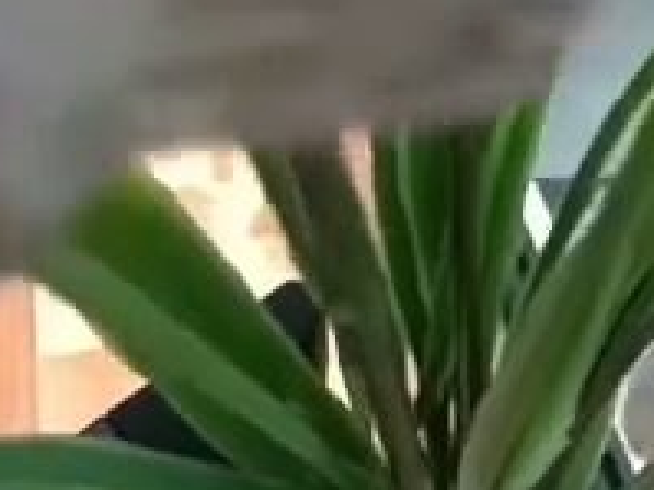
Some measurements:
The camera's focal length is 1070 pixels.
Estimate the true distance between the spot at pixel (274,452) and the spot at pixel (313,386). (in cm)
about 0.9 cm
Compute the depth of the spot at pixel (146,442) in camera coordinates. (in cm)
about 7.5 cm
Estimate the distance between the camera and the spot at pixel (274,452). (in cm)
about 8.4 cm
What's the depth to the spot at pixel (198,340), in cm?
about 8.0 cm
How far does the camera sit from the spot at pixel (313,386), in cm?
about 9.1 cm
